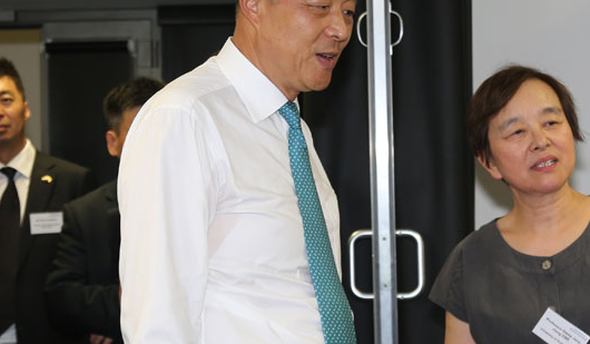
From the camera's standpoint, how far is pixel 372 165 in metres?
2.37

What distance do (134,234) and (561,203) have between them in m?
1.04

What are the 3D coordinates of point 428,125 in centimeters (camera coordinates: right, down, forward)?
(39, -14, 320)

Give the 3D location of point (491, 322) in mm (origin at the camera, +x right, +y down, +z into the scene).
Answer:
(409, 313, 2275)

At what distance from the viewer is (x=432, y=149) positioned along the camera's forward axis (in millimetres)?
3192

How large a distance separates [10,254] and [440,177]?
1.57 meters

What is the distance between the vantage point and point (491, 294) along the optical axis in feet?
7.52

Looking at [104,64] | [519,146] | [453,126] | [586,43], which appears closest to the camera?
[519,146]

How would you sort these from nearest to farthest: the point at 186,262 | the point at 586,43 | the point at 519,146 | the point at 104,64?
the point at 186,262 → the point at 519,146 → the point at 586,43 → the point at 104,64

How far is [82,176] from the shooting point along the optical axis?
156 inches

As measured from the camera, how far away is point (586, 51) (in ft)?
12.4

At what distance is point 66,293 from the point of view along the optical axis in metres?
3.36

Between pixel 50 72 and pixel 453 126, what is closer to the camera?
pixel 453 126

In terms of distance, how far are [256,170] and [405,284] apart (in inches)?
58.6

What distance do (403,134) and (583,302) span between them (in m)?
1.11

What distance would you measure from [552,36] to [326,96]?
3.34 ft

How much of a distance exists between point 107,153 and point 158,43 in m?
0.58

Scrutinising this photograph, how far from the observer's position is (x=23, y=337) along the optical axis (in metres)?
3.66

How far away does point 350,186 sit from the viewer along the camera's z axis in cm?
315

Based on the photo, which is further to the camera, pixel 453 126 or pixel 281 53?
pixel 453 126

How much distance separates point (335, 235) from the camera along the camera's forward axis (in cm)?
206

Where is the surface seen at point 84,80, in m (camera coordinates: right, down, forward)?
(-0.99, -0.43, 5.16)

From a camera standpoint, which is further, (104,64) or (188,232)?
(104,64)
